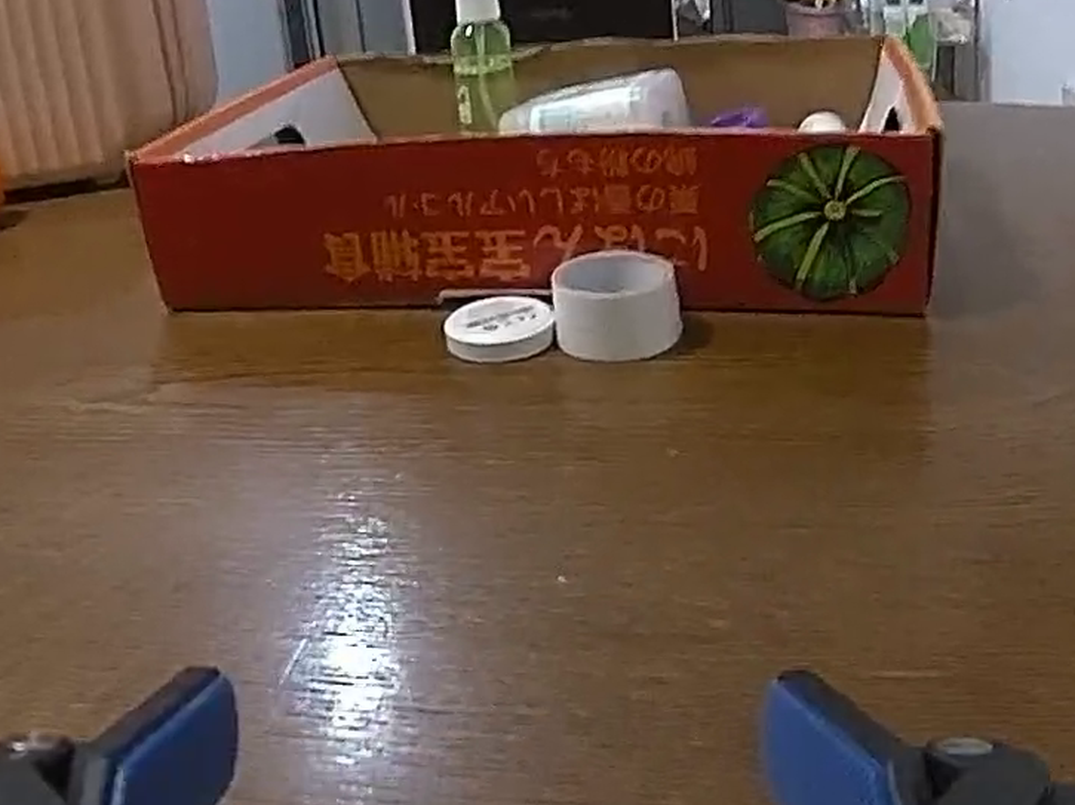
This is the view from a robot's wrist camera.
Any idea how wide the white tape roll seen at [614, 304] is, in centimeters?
4.4
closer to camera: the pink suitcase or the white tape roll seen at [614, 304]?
white tape roll
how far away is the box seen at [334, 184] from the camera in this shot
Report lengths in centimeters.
42.6
